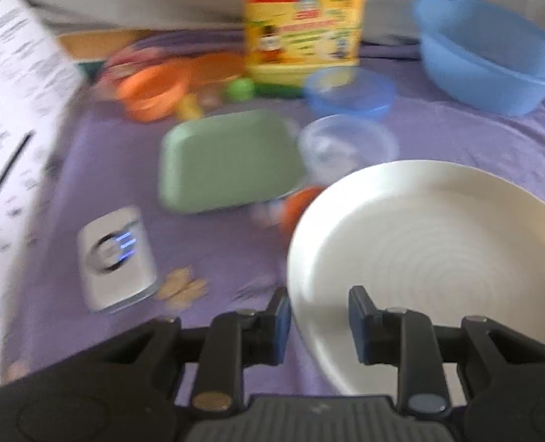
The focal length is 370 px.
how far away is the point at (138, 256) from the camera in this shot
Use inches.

11.7 inches

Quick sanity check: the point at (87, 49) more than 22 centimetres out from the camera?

yes

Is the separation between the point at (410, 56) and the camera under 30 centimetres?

no

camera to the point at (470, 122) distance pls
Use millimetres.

417 millimetres

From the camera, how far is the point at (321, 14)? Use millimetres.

391 millimetres

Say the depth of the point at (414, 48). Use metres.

0.524 metres

